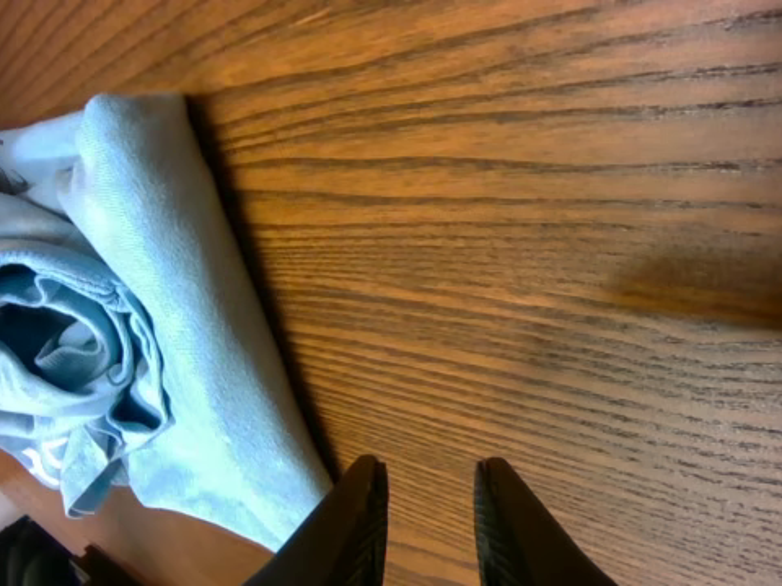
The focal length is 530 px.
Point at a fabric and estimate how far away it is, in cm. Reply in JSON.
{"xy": [92, 326], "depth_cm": 20.4}
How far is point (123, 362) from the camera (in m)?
0.21
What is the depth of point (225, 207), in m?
0.18
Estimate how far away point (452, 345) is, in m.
0.14
